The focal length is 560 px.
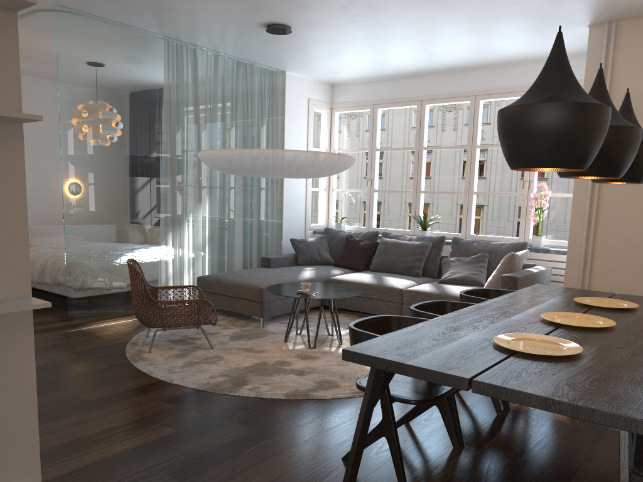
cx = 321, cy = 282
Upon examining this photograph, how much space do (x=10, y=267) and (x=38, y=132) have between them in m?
7.86

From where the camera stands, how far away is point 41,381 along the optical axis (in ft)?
12.2

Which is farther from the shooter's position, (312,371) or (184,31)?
(184,31)

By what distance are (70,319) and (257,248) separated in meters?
2.44

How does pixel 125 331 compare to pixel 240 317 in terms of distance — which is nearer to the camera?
pixel 125 331

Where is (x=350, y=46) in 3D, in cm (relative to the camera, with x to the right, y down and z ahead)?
(30, -240, 563)

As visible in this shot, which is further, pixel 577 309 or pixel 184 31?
pixel 184 31

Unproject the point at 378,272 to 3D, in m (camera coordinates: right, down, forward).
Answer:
(0.66, -0.12, 6.38)

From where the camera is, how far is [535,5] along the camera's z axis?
4.29 metres

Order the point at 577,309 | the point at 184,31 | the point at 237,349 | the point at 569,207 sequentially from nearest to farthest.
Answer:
the point at 577,309 → the point at 237,349 → the point at 184,31 → the point at 569,207

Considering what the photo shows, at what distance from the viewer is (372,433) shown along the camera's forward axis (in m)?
2.56

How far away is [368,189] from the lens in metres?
7.39

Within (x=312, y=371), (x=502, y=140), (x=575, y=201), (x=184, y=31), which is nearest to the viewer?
(x=502, y=140)

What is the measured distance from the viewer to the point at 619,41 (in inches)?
182

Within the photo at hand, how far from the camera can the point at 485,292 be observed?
3.95 meters

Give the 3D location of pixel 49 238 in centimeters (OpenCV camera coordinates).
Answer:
(-356, -58, 729)

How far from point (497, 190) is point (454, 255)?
5757cm

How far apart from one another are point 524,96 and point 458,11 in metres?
2.82

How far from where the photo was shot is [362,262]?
6495 millimetres

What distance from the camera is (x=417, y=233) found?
7.01m

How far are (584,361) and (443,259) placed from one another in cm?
387

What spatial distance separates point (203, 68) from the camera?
585 cm

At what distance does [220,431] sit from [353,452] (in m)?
0.98
